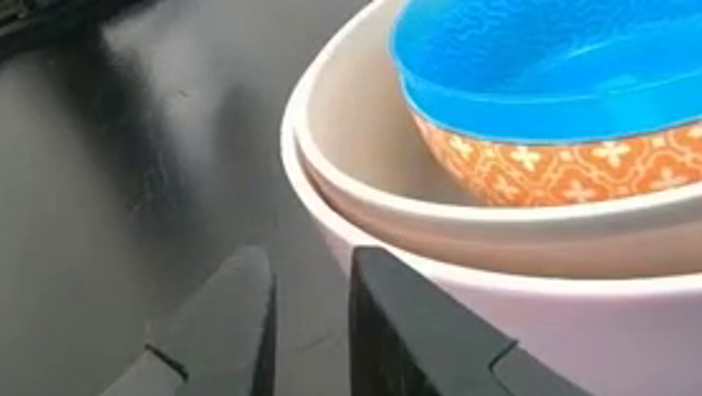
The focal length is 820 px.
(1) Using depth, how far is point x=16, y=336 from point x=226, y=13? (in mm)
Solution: 299 millimetres
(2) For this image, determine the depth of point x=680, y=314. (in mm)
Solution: 162 millimetres
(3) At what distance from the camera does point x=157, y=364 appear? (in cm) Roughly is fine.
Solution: 7 centimetres
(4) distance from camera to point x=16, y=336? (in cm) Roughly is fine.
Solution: 34 centimetres
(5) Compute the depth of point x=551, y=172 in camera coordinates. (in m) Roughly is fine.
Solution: 0.19 metres
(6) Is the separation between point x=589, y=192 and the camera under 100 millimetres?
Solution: nope
